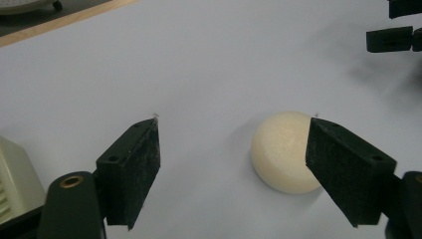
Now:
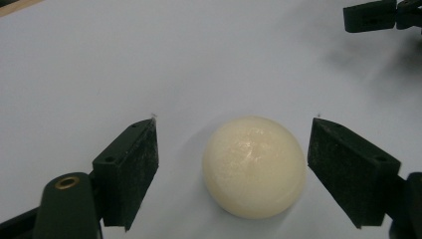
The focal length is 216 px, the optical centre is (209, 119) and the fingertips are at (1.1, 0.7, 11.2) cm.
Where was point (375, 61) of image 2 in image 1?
[395, 77]
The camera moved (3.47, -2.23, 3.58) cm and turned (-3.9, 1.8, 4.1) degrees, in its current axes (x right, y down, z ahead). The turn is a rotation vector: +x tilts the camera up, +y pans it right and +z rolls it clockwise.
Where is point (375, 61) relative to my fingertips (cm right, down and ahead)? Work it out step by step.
Match in image 1: (395, 77)
Lens distortion: small
With the camera's turn undone = (395, 77) rotated by (3.9, -1.8, -4.1) degrees = (383, 50)
Parallax in y = 50 - 61 = -11 px
Pixels from centre = 50 - 119 = -69 px
Depth = (focal length * move down - pixels from centre * move ahead) / parallax = (216 * (-2.23) - (-69) * 3.58) / (-11) = (-481.68 - (-247.02)) / (-11) = -234.66 / (-11) = 21.3 cm
Right of the camera: about 16.5 cm
Down from the camera: about -5.8 cm
Offset = (right, down, depth) - fingertips = (16.5, -5.8, 21.3) - (1.1, 0.7, 11.2) = (15.4, -6.5, 10.1) cm
If I closed now, would that point be between the fingertips? no
